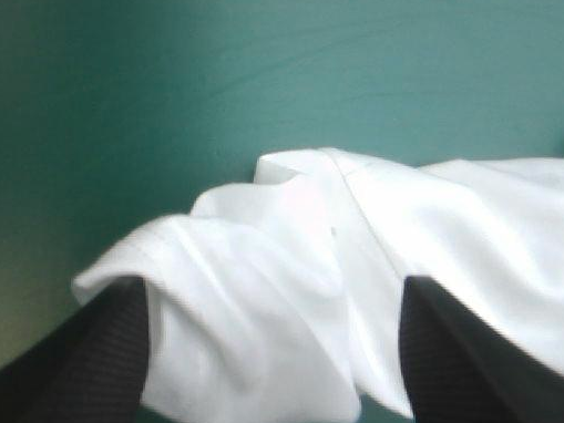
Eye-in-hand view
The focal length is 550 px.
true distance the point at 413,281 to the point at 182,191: 11.3 centimeters
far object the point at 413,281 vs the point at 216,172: The point at 216,172
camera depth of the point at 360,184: 19.6 centimeters
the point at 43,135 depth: 20.0 centimeters
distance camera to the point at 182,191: 20.5 centimeters
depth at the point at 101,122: 20.2 centimeters
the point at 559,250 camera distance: 20.3 centimeters
